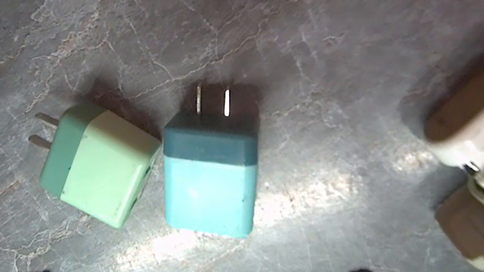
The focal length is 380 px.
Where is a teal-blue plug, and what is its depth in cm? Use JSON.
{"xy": [208, 146], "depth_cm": 16.0}
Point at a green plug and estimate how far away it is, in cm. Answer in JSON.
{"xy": [100, 160], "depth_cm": 17.3}
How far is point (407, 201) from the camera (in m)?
0.172
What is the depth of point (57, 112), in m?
0.205
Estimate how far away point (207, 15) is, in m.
0.180
